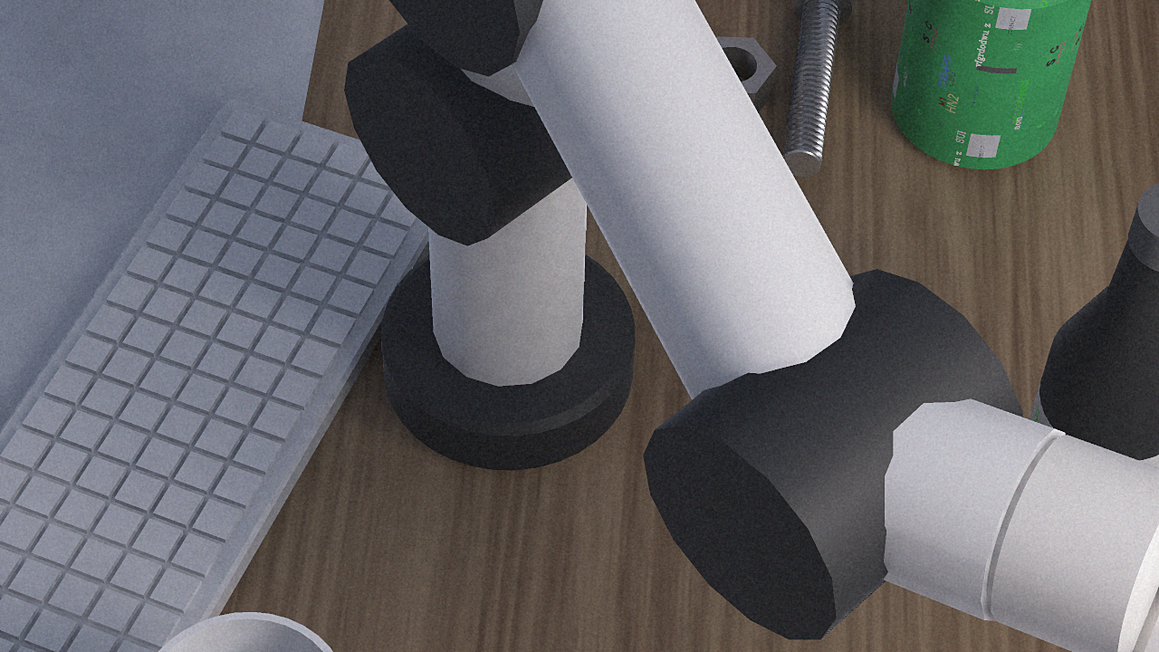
### please estimate depth for the bolt located at (812, 82)
The bolt located at (812, 82) has a depth from the camera of 116.5 centimetres.

### Measure the bolt located at (812, 82) to the spot at (222, 327), straight line.
The bolt located at (812, 82) and the spot at (222, 327) sit about 31.8 centimetres from each other.

### From where this photo was taken, how far away is the spot at (459, 587)?
In this image, the depth of the spot at (459, 587) is roughly 101.2 centimetres.

